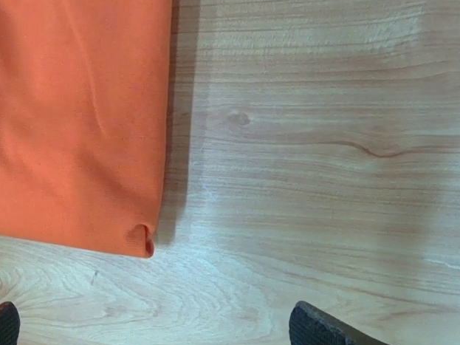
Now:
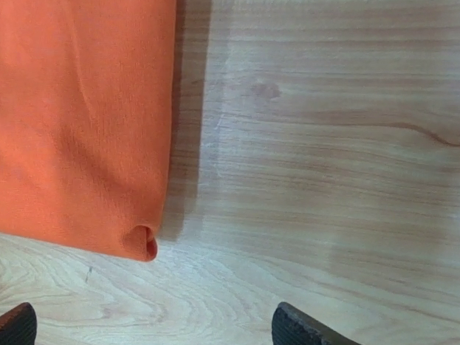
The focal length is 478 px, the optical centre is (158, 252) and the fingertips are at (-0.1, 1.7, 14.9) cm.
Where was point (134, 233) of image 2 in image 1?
[135, 230]
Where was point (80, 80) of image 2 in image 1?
[95, 110]
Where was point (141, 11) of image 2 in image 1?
[143, 59]
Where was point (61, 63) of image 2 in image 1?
[81, 98]
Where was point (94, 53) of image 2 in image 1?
[107, 90]
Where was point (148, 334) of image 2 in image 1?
[145, 328]
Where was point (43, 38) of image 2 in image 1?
[67, 80]
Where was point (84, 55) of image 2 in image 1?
[99, 91]
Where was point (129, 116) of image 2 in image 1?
[134, 136]
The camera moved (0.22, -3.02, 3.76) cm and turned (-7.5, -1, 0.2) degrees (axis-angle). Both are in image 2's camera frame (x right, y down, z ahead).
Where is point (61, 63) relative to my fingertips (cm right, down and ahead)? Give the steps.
Same point in image 1: (81, 98)
Lens distortion: small
Corrected for the turn = (81, 98) rotated by (7.5, 1, -0.2) degrees = (85, 26)
Parallax in y = 26 - 63 = -37 px
Pixels from centre = 26 - 252 = -226 px
Depth = (focal length * move down - pixels from centre * move ahead) / parallax = (478 * (-3.02) - (-226) * 3.76) / (-37) = (-1443.56 - (-849.76)) / (-37) = -593.8 / (-37) = 16.0 cm
Right of the camera = (x - centre x) * depth / focal length = (61 - 158) * 16.0 / 478 = -3.2 cm
Down from the camera = (y - centre y) * depth / focal length = (63 - 252) * 16.0 / 478 = -6.3 cm
Offset = (right, down, depth) - fingertips = (-3.2, -6.3, 16.0) - (-0.1, 1.7, 14.9) = (-3.1, -8.0, 1.1) cm
If I closed now, would that point be between the fingertips? no
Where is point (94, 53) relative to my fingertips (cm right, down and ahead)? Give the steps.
Same point in image 1: (107, 90)
Lens distortion: small
Corrected for the turn = (107, 90) rotated by (7.5, 1, -0.2) degrees = (112, 17)
Parallax in y = 17 - 53 = -36 px
Pixels from centre = 17 - 252 = -235 px
Depth = (focal length * move down - pixels from centre * move ahead) / parallax = (478 * (-3.02) - (-235) * 3.76) / (-36) = (-1443.56 - (-883.6)) / (-36) = -559.96 / (-36) = 15.6 cm
Right of the camera = (x - centre x) * depth / focal length = (94 - 158) * 15.6 / 478 = -2.1 cm
Down from the camera = (y - centre y) * depth / focal length = (53 - 252) * 15.6 / 478 = -6.5 cm
Offset = (right, down, depth) - fingertips = (-2.1, -6.5, 15.6) - (-0.1, 1.7, 14.9) = (-2.0, -8.2, 0.7) cm
If I closed now, would that point be between the fingertips? no
